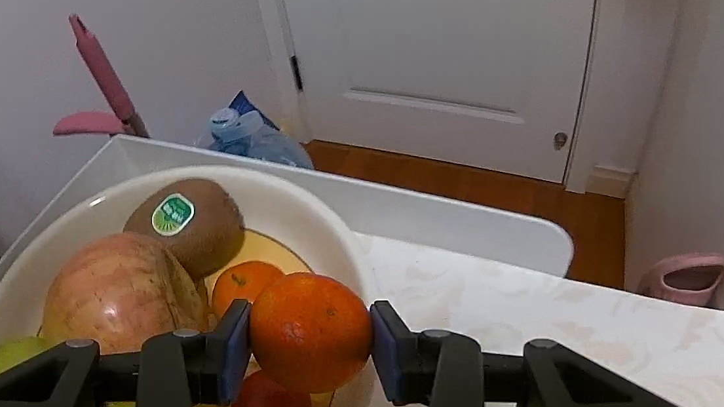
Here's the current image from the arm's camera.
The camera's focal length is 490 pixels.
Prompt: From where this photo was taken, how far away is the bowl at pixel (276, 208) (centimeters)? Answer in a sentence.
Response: The camera sees the bowl at pixel (276, 208) at a depth of 24.8 cm.

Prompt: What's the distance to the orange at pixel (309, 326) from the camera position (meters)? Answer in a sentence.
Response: The orange at pixel (309, 326) has a depth from the camera of 0.118 m.

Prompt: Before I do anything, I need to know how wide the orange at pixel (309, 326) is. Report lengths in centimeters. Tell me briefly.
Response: Width-wise, the orange at pixel (309, 326) comes in at 3.2 cm.

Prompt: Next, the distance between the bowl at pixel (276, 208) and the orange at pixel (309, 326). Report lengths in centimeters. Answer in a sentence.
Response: A straight line from the bowl at pixel (276, 208) to the orange at pixel (309, 326) would be 13.4 cm long.

